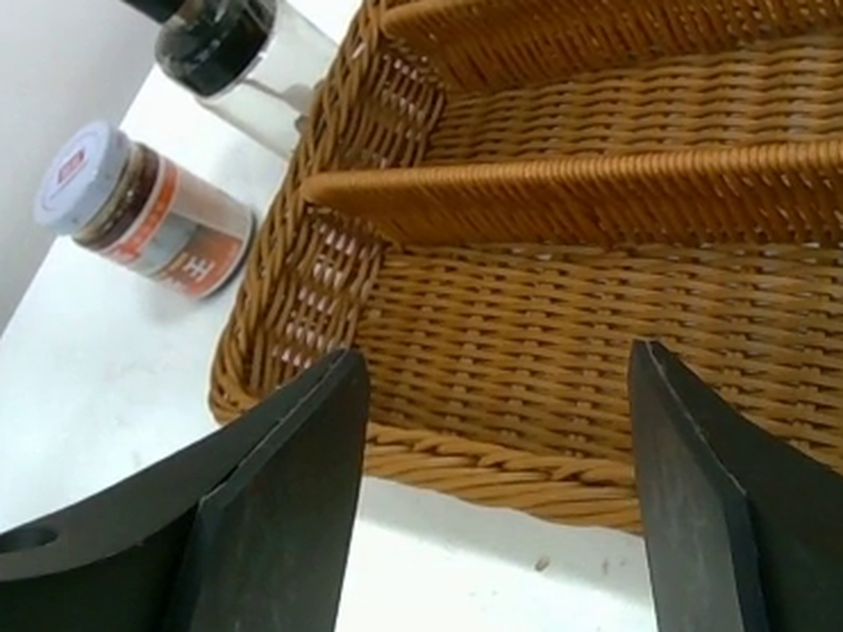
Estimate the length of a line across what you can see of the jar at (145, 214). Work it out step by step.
Physical size ≈ 5.7 cm
Opposite edges: (119, 262), (173, 165)
Size in the image = √((173 - 119)² + (262 - 165)²) = 111 px
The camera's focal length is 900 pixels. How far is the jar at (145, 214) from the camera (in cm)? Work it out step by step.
Distance = focal length × physical size / size in the image = 900 × 5.7 / 111 = 46.2 cm
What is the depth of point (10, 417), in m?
0.58
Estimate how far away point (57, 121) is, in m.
0.72
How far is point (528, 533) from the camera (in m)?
0.30
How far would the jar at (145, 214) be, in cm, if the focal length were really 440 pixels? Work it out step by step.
Distance = focal length × physical size / size in the image = 440 × 5.7 / 111 = 22.6 cm
